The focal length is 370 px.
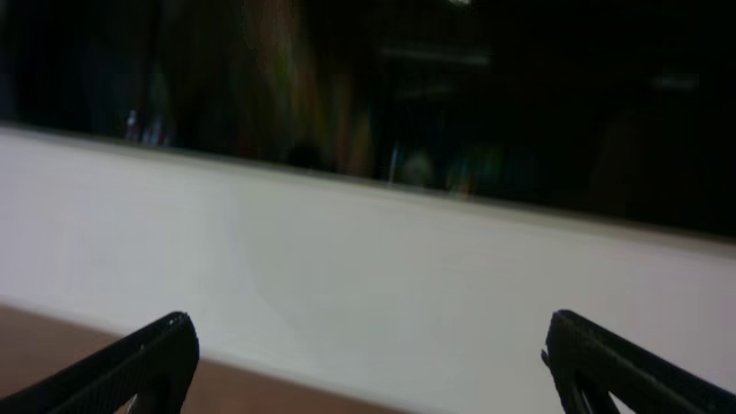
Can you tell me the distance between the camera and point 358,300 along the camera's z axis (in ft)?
2.182

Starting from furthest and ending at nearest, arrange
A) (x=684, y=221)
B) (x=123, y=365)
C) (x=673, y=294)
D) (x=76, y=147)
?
(x=76, y=147) → (x=684, y=221) → (x=673, y=294) → (x=123, y=365)

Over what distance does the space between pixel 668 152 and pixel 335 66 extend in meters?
0.632

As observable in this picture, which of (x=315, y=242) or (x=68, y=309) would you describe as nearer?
(x=315, y=242)

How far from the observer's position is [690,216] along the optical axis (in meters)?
0.640

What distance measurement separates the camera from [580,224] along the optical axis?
0.614 meters

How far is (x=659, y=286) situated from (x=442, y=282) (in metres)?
0.341

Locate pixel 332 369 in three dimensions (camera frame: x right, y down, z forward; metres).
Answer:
(-0.058, 0.299, 0.677)

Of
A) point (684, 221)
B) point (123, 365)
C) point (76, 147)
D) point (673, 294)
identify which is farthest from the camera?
point (76, 147)

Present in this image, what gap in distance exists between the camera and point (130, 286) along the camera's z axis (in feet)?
2.409

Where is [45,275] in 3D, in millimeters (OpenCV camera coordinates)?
(-663, 145, 767)

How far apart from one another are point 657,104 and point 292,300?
741 mm

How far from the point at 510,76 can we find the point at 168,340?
0.740 metres

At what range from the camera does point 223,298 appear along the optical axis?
2.307ft

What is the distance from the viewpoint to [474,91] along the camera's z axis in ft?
2.317

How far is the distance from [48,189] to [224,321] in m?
0.464

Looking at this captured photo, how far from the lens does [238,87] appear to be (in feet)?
2.600

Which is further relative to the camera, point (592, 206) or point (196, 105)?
point (196, 105)

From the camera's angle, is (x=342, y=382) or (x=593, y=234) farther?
(x=342, y=382)

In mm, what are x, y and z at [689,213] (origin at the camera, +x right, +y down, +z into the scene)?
(564, 14, 641)

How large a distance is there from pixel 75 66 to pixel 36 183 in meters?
0.297

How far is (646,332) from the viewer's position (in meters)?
0.592

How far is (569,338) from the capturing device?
9.0 cm
